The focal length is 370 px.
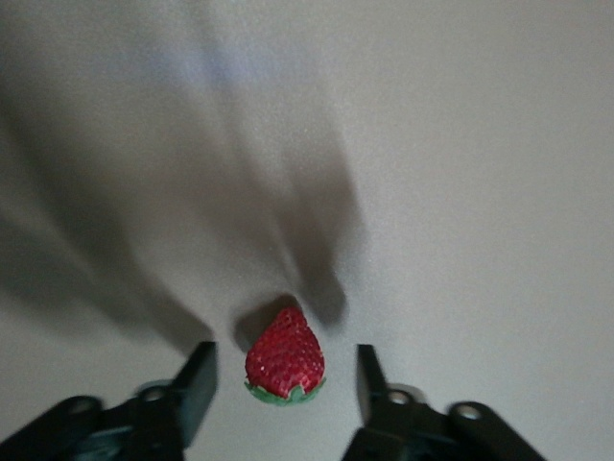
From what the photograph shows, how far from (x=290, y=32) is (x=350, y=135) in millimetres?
38

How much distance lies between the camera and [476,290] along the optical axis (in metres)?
0.176

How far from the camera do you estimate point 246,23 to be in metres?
0.107

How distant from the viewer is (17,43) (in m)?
0.097

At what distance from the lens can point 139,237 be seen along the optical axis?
128mm

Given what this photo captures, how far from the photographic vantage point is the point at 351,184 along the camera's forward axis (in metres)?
0.137

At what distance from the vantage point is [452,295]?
0.571 ft

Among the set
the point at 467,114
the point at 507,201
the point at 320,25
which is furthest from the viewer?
the point at 507,201

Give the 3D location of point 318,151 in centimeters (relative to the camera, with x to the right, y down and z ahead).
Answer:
(0.3, -2.9, 12.9)

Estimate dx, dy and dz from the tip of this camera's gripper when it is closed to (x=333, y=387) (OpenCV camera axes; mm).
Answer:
(22, 14, 20)

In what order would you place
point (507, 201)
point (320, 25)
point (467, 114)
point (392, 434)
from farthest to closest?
point (507, 201)
point (467, 114)
point (320, 25)
point (392, 434)

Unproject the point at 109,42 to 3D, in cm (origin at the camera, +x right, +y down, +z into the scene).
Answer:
(-5.5, -5.3, 10.2)

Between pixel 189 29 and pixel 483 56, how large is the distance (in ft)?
0.316

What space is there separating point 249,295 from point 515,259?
4.86 inches

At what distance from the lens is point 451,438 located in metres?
0.103

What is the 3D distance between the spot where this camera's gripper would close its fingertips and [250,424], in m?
0.041

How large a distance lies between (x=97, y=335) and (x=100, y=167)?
0.067 m

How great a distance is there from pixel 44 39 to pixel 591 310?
26.6cm

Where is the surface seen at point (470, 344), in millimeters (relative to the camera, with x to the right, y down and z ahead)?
(84, 57, 193)

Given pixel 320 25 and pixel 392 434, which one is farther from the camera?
pixel 320 25

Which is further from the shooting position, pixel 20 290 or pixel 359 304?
pixel 359 304

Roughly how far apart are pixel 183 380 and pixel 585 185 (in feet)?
0.600

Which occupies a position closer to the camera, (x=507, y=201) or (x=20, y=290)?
(x=20, y=290)

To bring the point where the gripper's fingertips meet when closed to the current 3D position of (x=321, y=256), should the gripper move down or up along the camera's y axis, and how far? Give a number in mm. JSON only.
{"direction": "up", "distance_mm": 53}

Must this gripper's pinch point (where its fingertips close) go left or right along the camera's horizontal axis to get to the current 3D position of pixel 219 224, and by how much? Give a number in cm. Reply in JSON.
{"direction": "left", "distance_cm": 2.2}

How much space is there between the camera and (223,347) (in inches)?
6.19

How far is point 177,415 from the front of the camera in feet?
0.352
